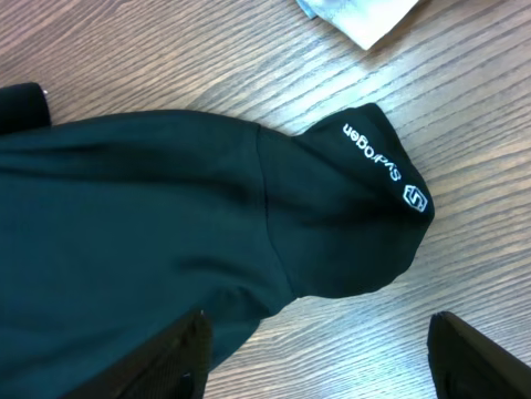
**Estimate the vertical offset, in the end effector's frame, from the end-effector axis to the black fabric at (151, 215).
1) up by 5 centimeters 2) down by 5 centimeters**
2) down by 5 centimeters

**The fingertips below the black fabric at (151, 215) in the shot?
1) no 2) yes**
2) yes

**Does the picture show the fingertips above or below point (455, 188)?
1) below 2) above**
1) below

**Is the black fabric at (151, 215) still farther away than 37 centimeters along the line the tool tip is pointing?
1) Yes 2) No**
2) No

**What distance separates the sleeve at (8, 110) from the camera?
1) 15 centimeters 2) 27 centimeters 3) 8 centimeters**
2) 27 centimeters

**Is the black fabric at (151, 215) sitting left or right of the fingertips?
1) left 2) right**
1) left

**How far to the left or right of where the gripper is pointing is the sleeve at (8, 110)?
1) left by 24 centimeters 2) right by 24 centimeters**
1) left by 24 centimeters

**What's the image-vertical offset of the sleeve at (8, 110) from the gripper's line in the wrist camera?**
up by 2 centimeters

